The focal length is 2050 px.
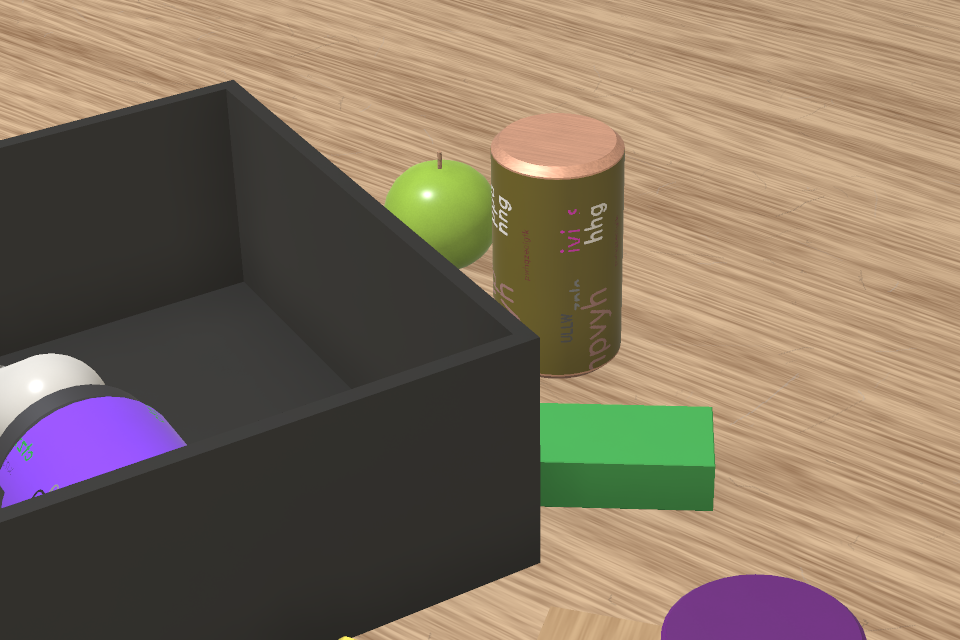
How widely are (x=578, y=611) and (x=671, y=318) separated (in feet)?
0.917

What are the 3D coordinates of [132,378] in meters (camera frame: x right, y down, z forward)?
(-0.178, 0.030, 1.052)

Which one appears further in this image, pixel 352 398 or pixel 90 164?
pixel 90 164

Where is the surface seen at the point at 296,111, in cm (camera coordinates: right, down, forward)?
(-11.8, -13.4, 131.8)

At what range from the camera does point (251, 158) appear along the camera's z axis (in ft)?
3.502

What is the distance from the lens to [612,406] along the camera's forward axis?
981 mm

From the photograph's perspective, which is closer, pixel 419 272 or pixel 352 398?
pixel 352 398

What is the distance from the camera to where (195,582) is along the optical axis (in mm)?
822

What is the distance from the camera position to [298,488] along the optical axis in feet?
2.716

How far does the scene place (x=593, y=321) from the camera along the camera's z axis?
103.2 centimetres

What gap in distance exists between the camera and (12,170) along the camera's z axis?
1027 millimetres

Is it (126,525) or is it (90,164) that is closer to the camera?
(126,525)

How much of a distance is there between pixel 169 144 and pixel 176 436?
23.5 centimetres

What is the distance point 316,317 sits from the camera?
1.053 m

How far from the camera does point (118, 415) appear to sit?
87.2cm

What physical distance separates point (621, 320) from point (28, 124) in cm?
43.9

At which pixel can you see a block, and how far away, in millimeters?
(627, 456), 946 millimeters

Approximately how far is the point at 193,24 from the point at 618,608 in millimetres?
688
